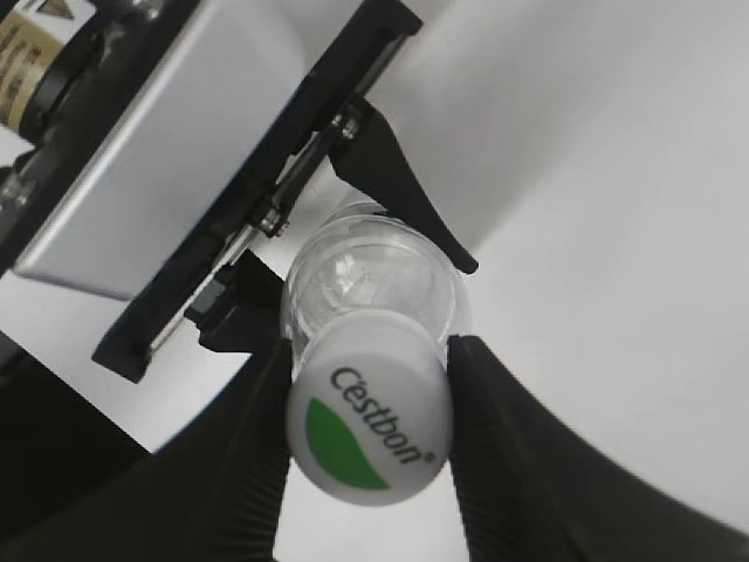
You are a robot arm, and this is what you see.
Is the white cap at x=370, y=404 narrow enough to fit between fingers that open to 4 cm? yes
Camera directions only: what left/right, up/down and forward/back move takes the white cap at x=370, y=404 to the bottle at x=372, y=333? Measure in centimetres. 0.0 cm right, 1.1 cm up, 0.7 cm forward
